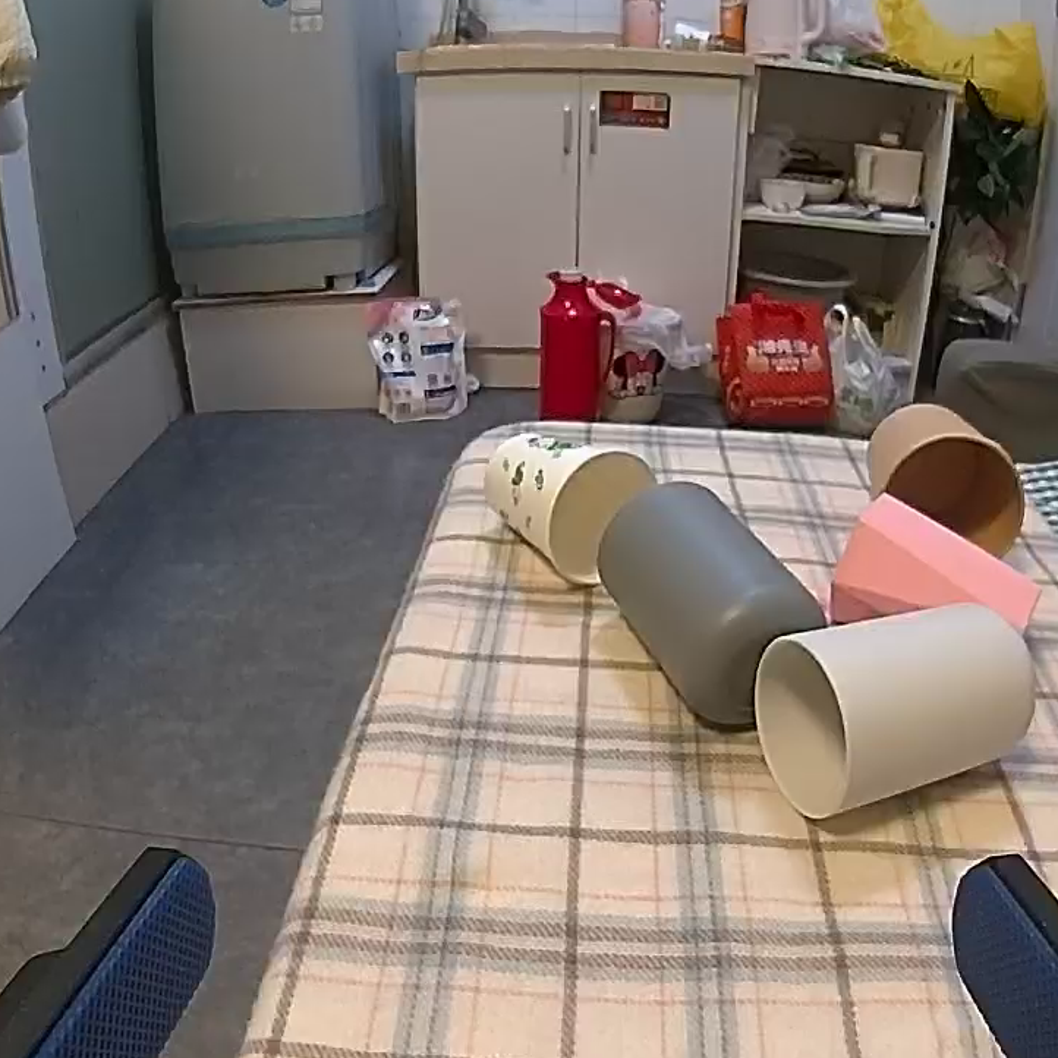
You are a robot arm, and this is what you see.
Which is nearer to bumping into the top border of the picture: the cream cup located at (891, 708) or the brown cup located at (950, 474)?
Answer: the brown cup
Which way would you flick the pink faceted cup located at (928, 569), left or right from the camera's view, to widen its gap to the grey cup located at (701, 598)?
Answer: right
Turned a quarter turn counterclockwise, would the white printed cup located at (563, 496) sit above the pink faceted cup located at (928, 569) in the picture?
Answer: no
Looking at a transparency of this image from the side where it reads correctly, is the cream cup located at (891, 708) to the right or left?
Answer: right
